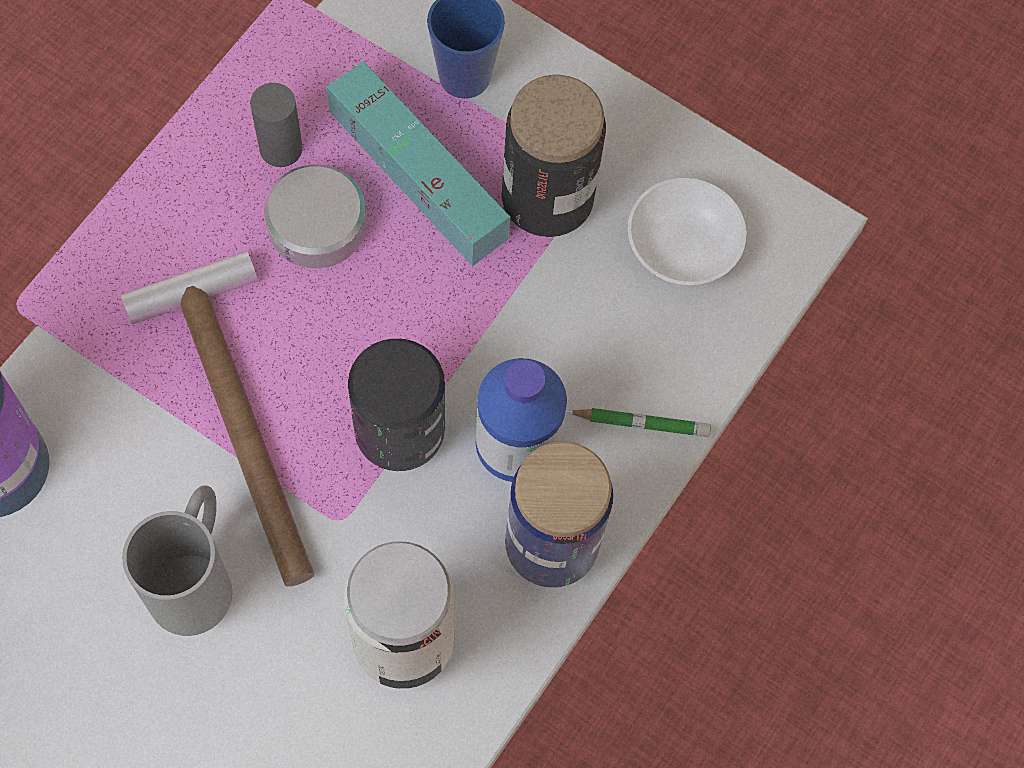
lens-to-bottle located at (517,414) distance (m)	1.31
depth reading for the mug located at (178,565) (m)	1.37
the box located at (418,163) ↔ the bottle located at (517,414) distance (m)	0.27
